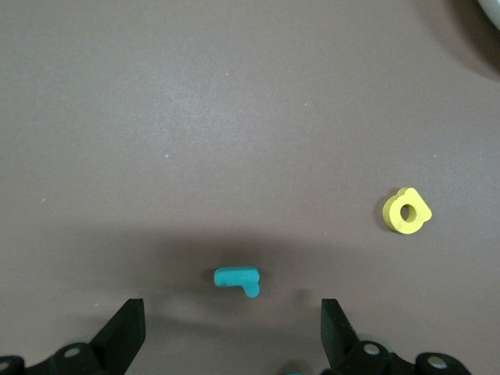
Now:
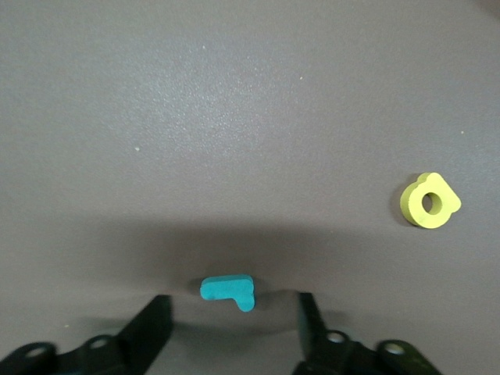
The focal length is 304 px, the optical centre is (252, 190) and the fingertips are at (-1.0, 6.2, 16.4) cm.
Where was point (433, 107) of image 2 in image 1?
[412, 134]
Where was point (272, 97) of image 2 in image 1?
[281, 118]
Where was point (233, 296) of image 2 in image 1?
[241, 283]
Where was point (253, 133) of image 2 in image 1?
[264, 147]
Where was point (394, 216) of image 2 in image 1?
[377, 223]
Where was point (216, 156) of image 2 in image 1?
[232, 165]
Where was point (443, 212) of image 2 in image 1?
[417, 220]
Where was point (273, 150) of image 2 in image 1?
[280, 162]
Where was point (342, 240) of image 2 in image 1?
[334, 241]
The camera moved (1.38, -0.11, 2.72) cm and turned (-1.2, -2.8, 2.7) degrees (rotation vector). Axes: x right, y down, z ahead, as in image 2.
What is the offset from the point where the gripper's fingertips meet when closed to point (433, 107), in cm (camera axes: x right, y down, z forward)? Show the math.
Same point in image 1: (412, 134)
Lens distortion: small
Corrected for the turn = (412, 134) rotated by (1.2, 2.8, -2.7) degrees = (429, 118)
Parallax in y = 118 − 107 = 11 px
Pixels from centre = 118 − 190 = -72 px
Depth = (focal length × move down − pixels from centre × move ahead) / parallax = (304 × (-0.11) − (-72) × 2.72) / 11 = (-33.44 − (-195.84)) / 11 = 162.4 / 11 = 14.8 cm
Right of the camera = (x − centre x) × depth / focal length = (433 − 252) × 14.8 / 304 = 8.8 cm
Down from the camera = (y − centre y) × depth / focal length = (107 − 190) × 14.8 / 304 = -4.0 cm
From the fingertips = (right, down, depth) − fingertips = (8.8, -4.0, 14.8) − (-1.0, 6.2, 16.4) = (9.8, -10.2, -1.6) cm
If I closed now, would that point be between the fingertips? no
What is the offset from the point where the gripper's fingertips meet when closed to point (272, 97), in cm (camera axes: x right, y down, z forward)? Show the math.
Same point in image 1: (281, 118)
Lens distortion: small
Corrected for the turn = (281, 118) rotated by (1.2, 2.8, -2.7) degrees = (293, 109)
Parallax in x = 293 − 272 = 21 px
Pixels from centre = 293 − 252 = 41 px
Depth = (focal length × move right − pixels from centre × move ahead) / parallax = (304 × 1.38 − 41 × 2.72) / 21 = (419.52 − 111.52) / 21 = 308 / 21 = 14.7 cm
Right of the camera = (x − centre x) × depth / focal length = (272 − 252) × 14.7 / 304 = 1.0 cm
Down from the camera = (y − centre y) × depth / focal length = (97 − 190) × 14.7 / 304 = -4.5 cm
From the fingertips = (right, down, depth) − fingertips = (1.0, -4.5, 14.7) − (-1.0, 6.2, 16.4) = (2.0, -10.7, -1.7) cm
If I closed now, would that point be between the fingertips? no
